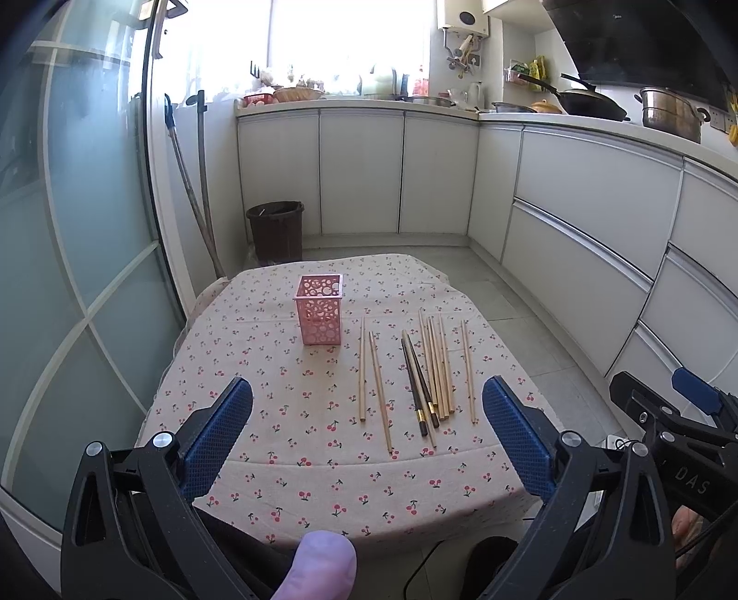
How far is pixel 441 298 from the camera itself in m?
0.628

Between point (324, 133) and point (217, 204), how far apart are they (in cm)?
59.4

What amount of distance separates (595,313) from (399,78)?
1.659 m

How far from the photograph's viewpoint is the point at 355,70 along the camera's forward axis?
1.435 meters

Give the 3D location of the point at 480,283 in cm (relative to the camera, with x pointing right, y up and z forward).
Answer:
(51.6, 8.1, 124.1)

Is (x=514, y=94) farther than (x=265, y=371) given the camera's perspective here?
Yes

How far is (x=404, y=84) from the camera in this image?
142.0cm

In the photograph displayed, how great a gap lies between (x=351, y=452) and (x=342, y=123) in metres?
1.316

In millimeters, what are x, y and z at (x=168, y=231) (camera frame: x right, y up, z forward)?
(-413, 144, 467)

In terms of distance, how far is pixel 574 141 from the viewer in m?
0.621

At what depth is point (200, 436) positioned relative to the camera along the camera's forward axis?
69 millimetres

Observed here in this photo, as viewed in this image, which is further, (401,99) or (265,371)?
(401,99)

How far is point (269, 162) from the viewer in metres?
1.196

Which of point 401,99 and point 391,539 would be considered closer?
point 391,539

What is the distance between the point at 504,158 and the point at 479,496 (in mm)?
1267

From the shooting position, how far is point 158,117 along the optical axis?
351 millimetres

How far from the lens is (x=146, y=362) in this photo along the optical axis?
15.34 inches

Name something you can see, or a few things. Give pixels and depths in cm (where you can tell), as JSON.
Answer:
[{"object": "glass door", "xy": [69, 240]}, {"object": "dark bin", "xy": [276, 230], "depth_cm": 110.9}, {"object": "pink perforated holder", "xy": [319, 315], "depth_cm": 45.8}, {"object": "cherry-print tablecloth", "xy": [286, 429], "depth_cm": 34.1}]
